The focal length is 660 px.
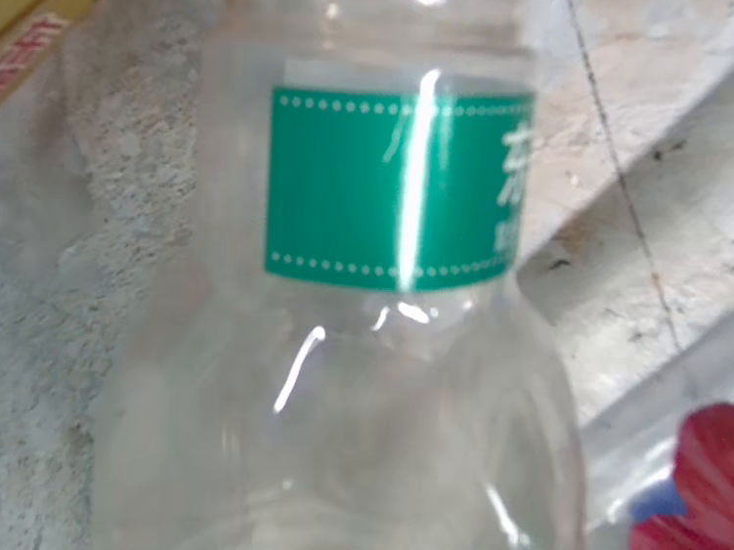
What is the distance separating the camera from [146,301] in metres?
0.145

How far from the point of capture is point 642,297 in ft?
0.462

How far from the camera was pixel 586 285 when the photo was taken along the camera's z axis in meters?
0.140

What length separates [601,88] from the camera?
0.129 m

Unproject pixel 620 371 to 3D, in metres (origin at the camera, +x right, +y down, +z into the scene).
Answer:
(0.052, 0.018, 0.145)

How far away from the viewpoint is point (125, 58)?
130 mm

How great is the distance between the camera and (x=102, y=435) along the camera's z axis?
155mm

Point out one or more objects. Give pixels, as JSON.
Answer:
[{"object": "green-band bottle", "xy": [391, 186]}]

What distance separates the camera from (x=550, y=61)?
128mm

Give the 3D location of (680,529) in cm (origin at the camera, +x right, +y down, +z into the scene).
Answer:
(4.4, 3.3, 10.3)

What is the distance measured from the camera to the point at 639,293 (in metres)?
0.141

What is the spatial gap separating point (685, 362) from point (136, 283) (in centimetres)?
11.7
